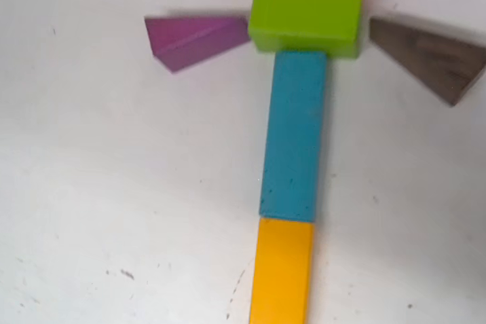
<question>Tell me if the blue bar at (288, 193) is wider than 0.5 inches. Format: JSON</question>
<answer>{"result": true}</answer>
<question>From the image, estimate how long the blue bar at (288, 193) really is. Answer in inches. Roughly is fine. Format: JSON</question>
<answer>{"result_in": 4}</answer>
<question>Camera-to-blue bar at (288, 193) range (inches)? Roughly is fine. Format: JSON</question>
<answer>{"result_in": 10}</answer>
<question>Let me check the distance from the yellow bar at (279, 295) to the blue bar at (288, 193). Answer in inches. Roughly is fine. Format: JSON</question>
<answer>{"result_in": 2}</answer>
